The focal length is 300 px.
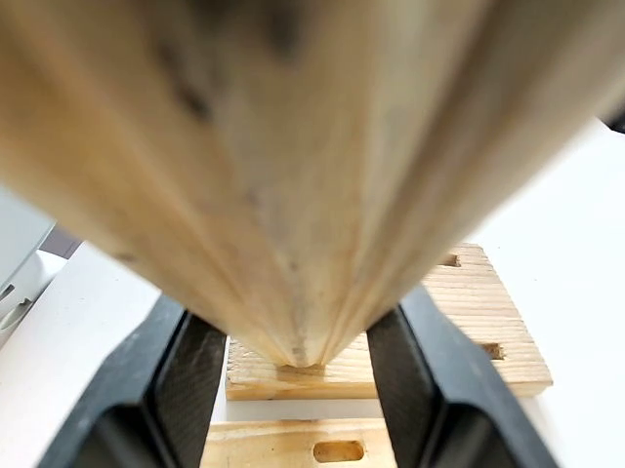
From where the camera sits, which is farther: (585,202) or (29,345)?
(585,202)

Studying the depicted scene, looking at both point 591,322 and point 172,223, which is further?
point 591,322

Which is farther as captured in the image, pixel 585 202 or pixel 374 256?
pixel 585 202

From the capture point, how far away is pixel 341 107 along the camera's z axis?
3.5 cm

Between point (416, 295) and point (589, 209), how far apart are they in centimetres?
44.8

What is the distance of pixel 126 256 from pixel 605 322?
1.244ft

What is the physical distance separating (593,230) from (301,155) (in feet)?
1.49

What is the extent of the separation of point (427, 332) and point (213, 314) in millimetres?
48

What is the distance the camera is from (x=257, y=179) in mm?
40

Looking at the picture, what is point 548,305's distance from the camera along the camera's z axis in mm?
272

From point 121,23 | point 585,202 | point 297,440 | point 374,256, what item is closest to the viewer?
point 121,23

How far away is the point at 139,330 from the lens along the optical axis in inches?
2.55

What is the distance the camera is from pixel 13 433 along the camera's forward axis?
0.17 meters

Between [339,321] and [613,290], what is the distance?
0.37 m

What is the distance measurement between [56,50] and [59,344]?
24.6 centimetres

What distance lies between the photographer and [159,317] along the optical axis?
6.7 cm

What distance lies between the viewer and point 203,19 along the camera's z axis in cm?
2.9

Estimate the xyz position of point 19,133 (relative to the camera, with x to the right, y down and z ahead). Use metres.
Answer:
(-0.035, -0.014, 0.035)

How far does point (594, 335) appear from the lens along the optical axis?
10.10 inches

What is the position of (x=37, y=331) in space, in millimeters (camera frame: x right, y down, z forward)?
(-193, 58, 211)

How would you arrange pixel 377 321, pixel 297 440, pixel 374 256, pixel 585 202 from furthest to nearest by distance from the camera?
pixel 585 202 → pixel 297 440 → pixel 377 321 → pixel 374 256

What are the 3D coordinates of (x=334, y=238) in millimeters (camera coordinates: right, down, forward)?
(5, -2, 49)

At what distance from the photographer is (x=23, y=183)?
39 mm
